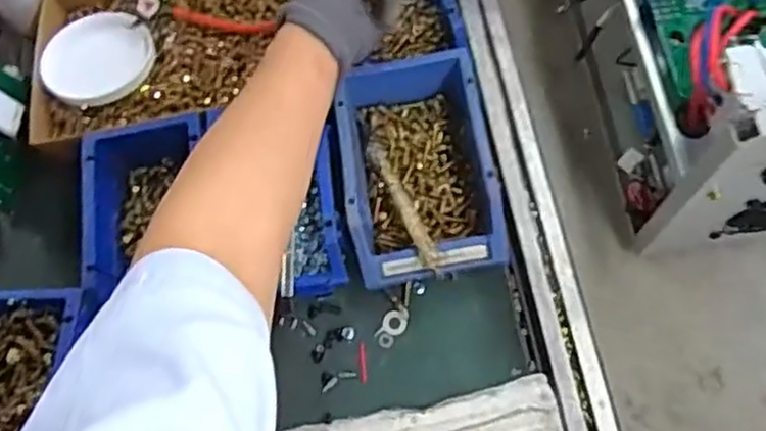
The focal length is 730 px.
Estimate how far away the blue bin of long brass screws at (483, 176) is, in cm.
63.2
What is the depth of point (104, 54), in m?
0.670
